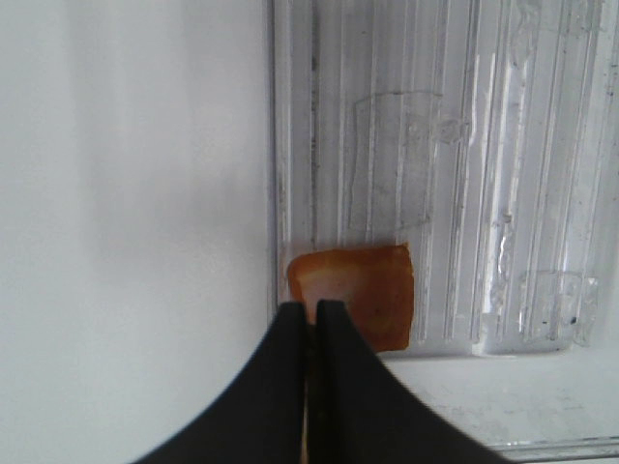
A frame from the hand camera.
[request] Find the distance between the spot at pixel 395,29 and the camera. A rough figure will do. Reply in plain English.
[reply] Close to 17 centimeters.
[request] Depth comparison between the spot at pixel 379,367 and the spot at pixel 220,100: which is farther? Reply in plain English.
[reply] That's the spot at pixel 220,100.
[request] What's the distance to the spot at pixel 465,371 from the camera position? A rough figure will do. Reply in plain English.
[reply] It's about 20 centimeters away.
